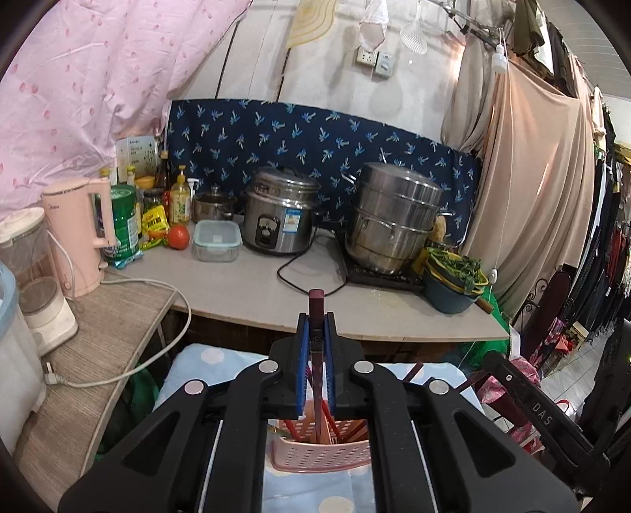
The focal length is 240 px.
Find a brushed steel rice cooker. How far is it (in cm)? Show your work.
Pixel: (278, 215)
Endpoints: (245, 208), (314, 216)
Size in the image = √((314 - 245)² + (216 - 208)²) = 69 px
Physical size ≈ 22.5 cm
Distance = focal length × physical size / size in the image = 240 × 22.5 / 69 = 78.3 cm
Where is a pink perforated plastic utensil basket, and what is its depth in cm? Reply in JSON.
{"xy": [322, 454], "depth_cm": 22.1}
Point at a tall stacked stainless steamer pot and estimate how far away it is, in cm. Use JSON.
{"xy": [394, 221], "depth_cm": 66.4}
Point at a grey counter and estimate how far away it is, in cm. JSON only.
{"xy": [245, 284], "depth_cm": 61.8}
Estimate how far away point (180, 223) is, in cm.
78.8
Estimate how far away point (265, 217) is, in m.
0.716
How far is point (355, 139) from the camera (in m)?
0.887
